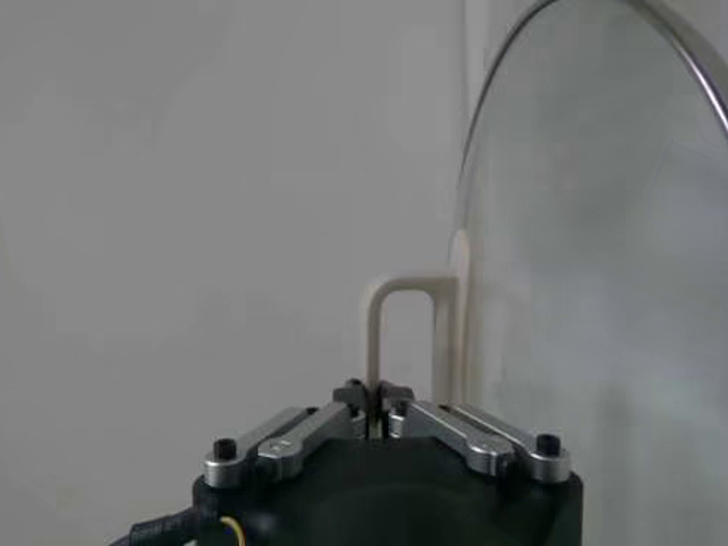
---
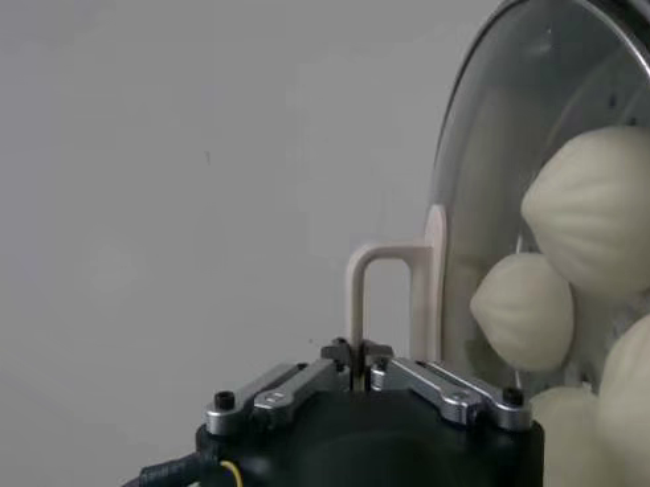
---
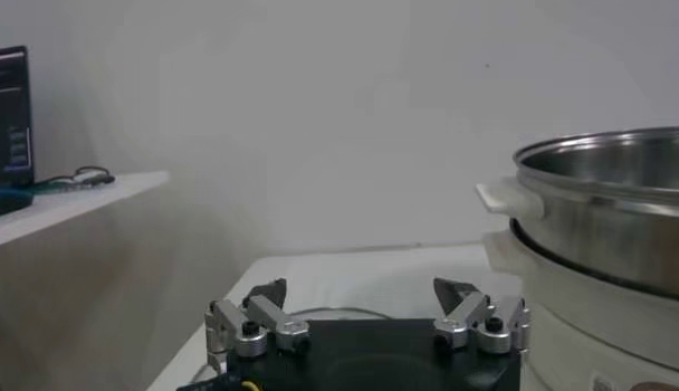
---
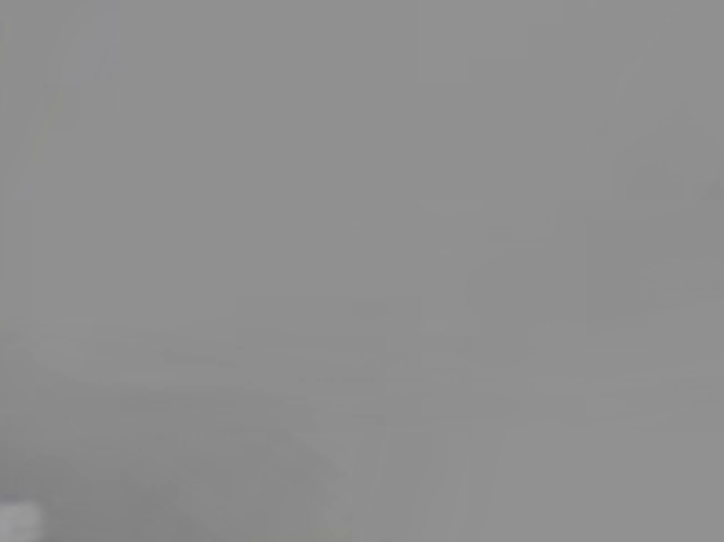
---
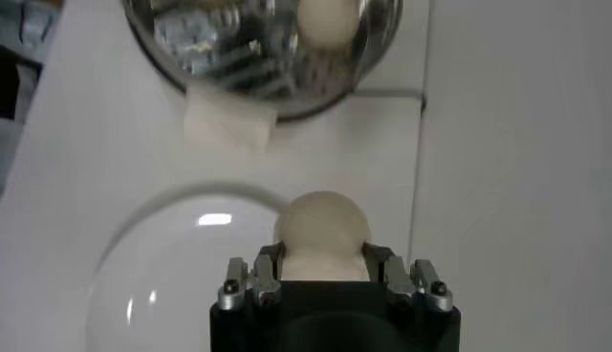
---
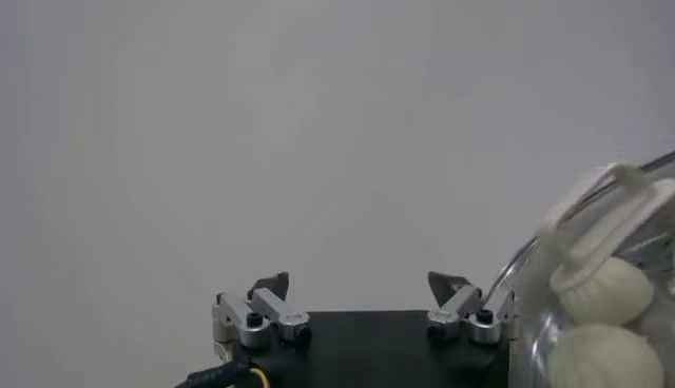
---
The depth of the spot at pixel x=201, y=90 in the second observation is 54 centimetres.
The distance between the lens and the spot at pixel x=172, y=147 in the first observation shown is 56 centimetres.
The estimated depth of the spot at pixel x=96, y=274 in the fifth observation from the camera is 41 centimetres.
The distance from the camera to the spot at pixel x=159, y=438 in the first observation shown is 60 centimetres.
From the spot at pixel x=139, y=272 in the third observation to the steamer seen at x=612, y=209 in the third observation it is 90 centimetres.
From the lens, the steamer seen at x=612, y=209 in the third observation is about 25 centimetres away.
